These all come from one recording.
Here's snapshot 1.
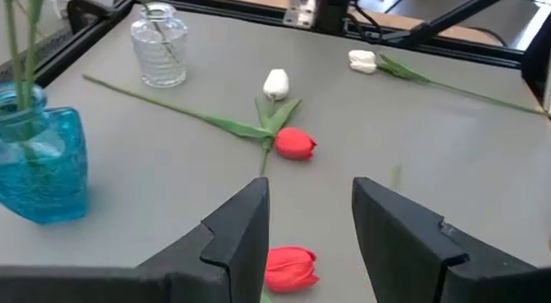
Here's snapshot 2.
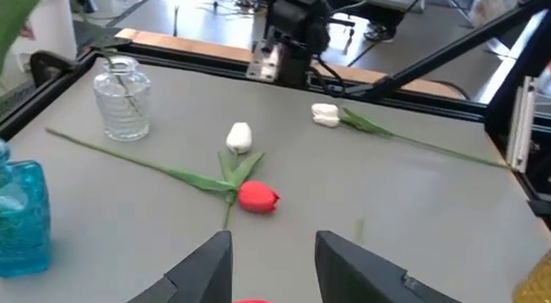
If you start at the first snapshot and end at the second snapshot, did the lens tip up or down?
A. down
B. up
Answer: B
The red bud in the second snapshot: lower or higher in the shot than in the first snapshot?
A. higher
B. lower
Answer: B
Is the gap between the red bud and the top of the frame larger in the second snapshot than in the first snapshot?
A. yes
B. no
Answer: A
